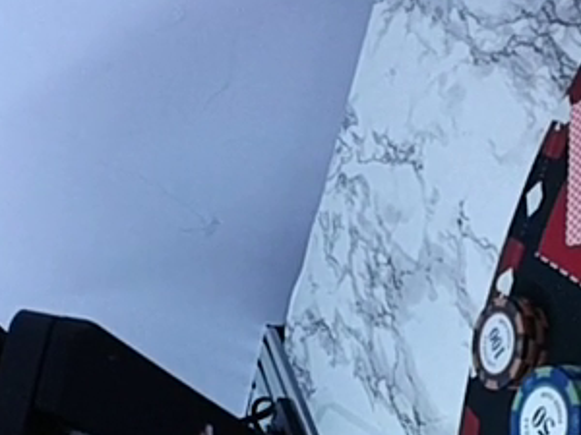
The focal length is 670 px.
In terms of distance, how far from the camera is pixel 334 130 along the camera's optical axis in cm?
64.3

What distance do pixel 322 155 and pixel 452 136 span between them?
0.906 feet

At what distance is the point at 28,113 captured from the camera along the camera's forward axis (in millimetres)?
590

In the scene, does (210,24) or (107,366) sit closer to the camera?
(107,366)

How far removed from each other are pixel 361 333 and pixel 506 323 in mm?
198

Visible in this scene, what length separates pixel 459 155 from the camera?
37.0 cm

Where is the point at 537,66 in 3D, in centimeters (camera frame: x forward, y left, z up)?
(31.0, -12.0, 7.7)

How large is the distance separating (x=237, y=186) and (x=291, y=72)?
0.407 feet

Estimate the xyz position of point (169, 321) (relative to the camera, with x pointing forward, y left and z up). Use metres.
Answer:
(0.707, 0.131, -0.111)

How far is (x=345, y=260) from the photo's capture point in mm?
520

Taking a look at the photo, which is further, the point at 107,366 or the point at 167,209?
the point at 167,209

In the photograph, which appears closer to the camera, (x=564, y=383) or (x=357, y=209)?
(x=564, y=383)

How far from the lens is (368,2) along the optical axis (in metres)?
0.595

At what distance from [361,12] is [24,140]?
0.334 m

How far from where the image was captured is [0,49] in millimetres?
561

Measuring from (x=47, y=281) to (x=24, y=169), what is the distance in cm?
12.4

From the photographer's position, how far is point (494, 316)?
0.279 metres

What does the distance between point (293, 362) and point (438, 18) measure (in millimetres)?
331

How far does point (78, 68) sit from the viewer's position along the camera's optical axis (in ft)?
1.907

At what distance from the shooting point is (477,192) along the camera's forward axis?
0.345 metres

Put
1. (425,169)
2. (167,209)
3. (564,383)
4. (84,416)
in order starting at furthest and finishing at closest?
1. (167,209)
2. (425,169)
3. (564,383)
4. (84,416)

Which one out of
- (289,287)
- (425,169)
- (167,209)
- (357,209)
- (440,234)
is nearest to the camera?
(440,234)

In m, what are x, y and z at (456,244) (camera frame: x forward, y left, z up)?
(0.356, -0.090, -0.014)
